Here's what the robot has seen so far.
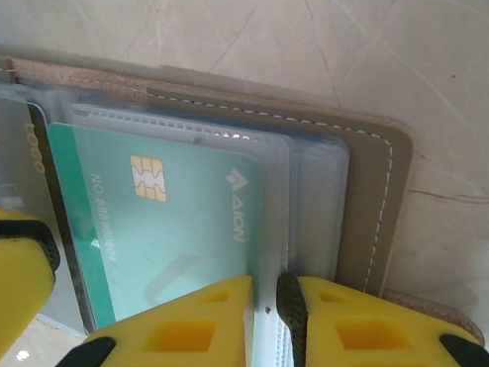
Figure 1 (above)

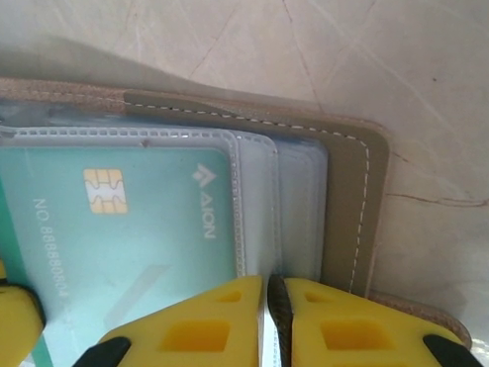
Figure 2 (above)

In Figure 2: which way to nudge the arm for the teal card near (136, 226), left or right Left
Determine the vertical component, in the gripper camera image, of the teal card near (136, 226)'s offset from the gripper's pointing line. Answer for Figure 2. Up by 1.8 centimetres
